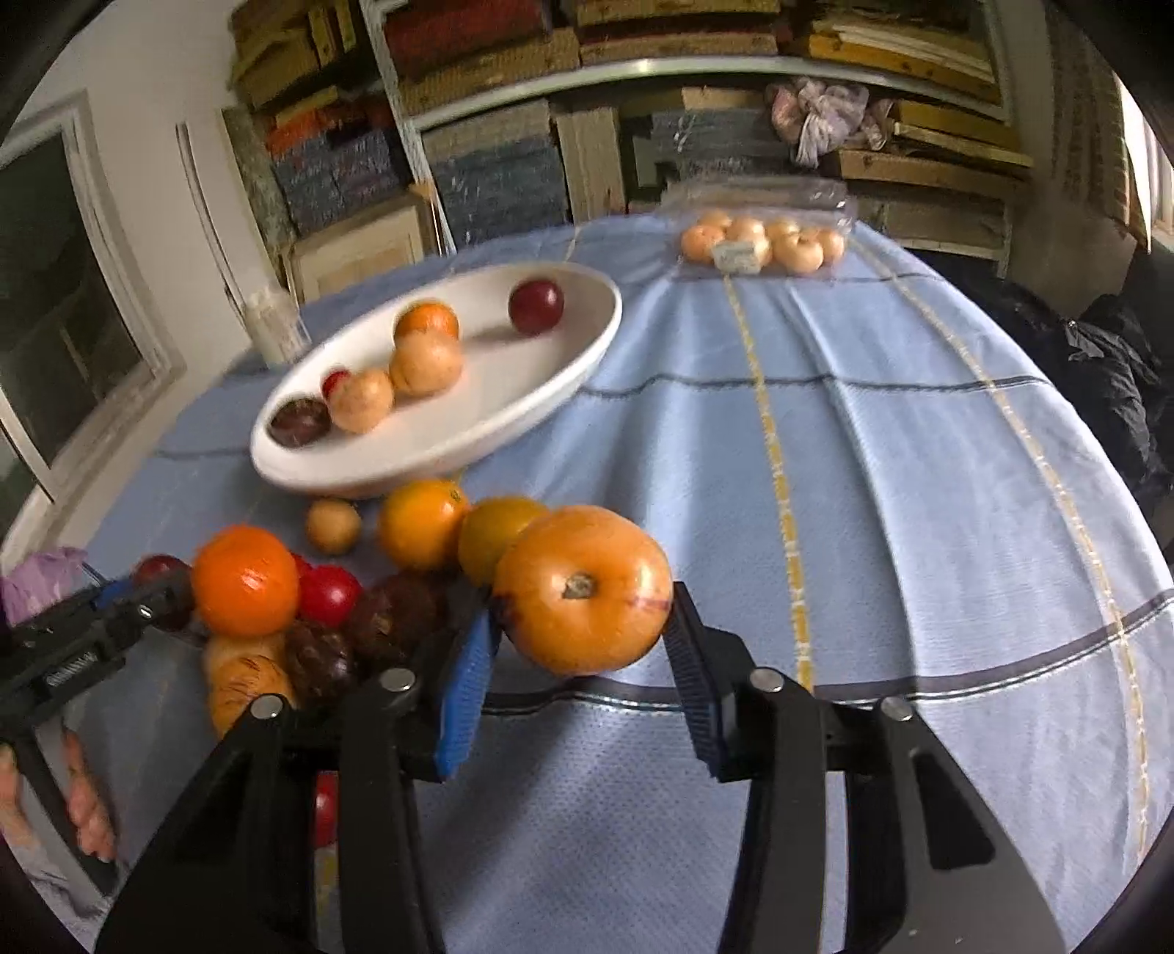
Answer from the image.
[request] Could you tell me whether the dark tomato at (536, 303) would fit into a gap 6.2 centimeters wide?
[reply] Yes.
[request] From where this photo was taken, how far away is the white oval dish? Measure in centimeters.
[reply] 25.7 centimeters.
[request] Say which is more distant from the camera: the dark tomato at (536, 303) or the orange at (242, 574).
[reply] The dark tomato.
